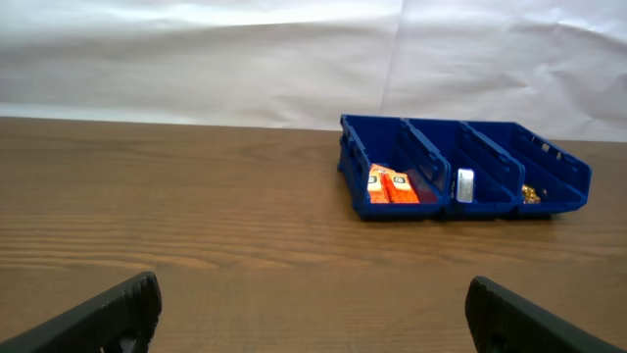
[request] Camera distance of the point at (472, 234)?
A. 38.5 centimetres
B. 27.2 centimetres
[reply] A. 38.5 centimetres
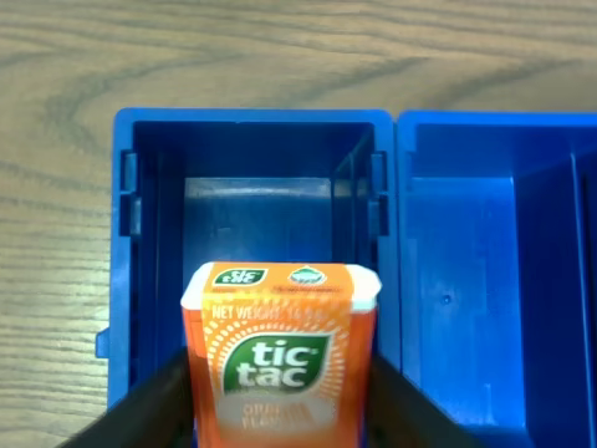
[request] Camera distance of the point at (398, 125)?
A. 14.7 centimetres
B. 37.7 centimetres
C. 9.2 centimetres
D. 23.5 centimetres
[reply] A. 14.7 centimetres
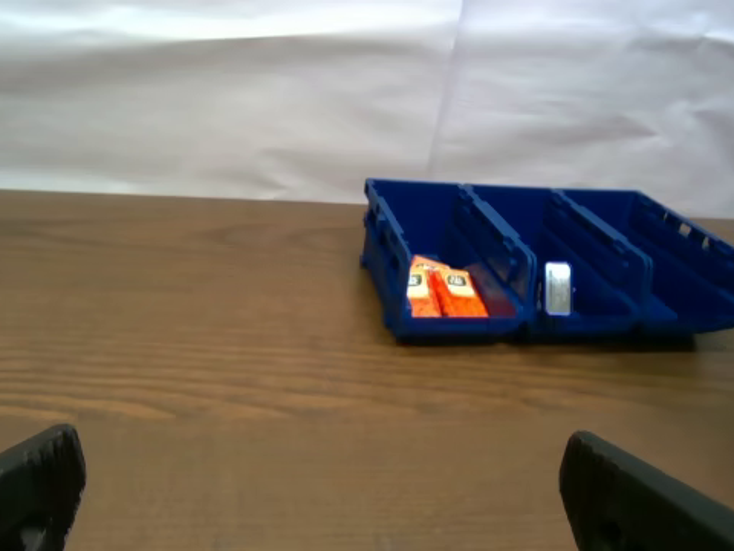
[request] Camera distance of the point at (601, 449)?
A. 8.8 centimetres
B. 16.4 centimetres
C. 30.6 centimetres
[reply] A. 8.8 centimetres
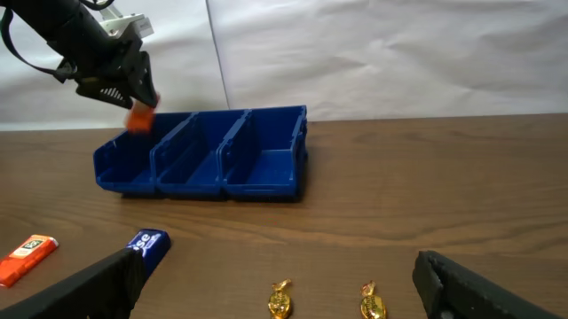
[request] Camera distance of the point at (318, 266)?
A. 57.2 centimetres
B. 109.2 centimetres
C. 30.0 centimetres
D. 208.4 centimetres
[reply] C. 30.0 centimetres
